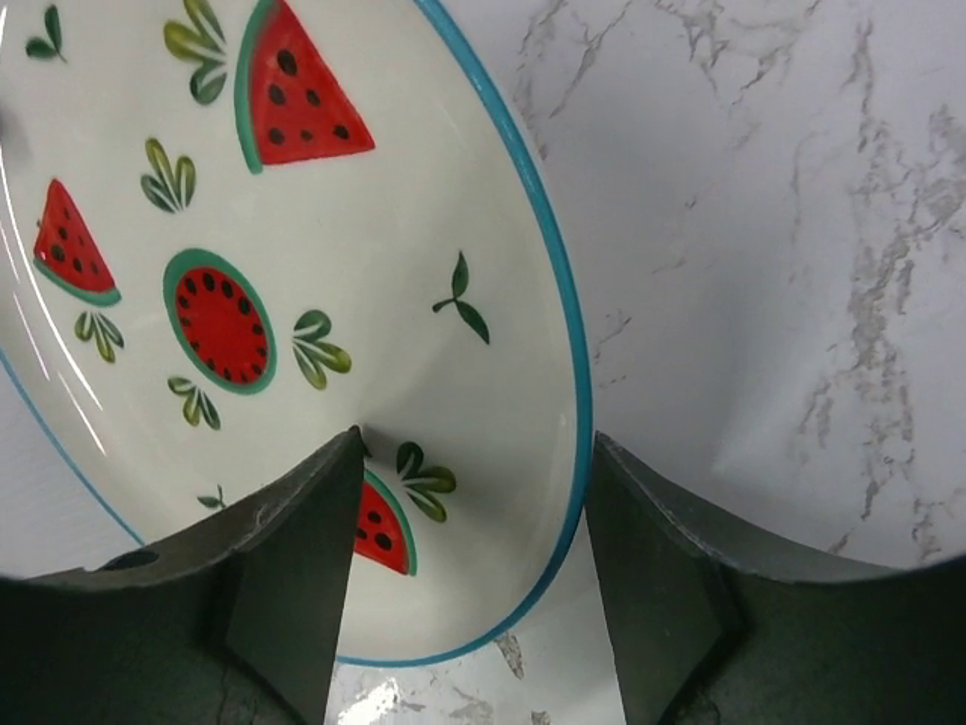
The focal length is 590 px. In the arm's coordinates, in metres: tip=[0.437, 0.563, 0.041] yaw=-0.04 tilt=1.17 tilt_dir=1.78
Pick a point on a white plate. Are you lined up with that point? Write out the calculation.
White plate: at (273, 245)
Where the gripper would land if it went straight down: (472, 446)
Gap right in the picture ≈ -0.031 m
Gap up in the picture ≈ 0.046 m
Picture right, in the arm's axes = (cos(yaw), sin(yaw)) = (cos(-0.04), sin(-0.04)) = (0.999, -0.040)
Picture up, in the arm's axes = (-sin(yaw), cos(yaw)) = (0.040, 0.999)
Move = gap right × picture right + gap up × picture up = -0.031 × (0.999, -0.040) + 0.046 × (0.040, 0.999) = (-0.029, 0.047) m
Goal = tip + move = (0.437, 0.563) + (-0.029, 0.047) = (0.408, 0.610) m
Length of the move = √((-0.029)² + 0.047²) = 0.055 m
Lined up (within 0.02 m)? 0.055 ≥ 0.02, so no
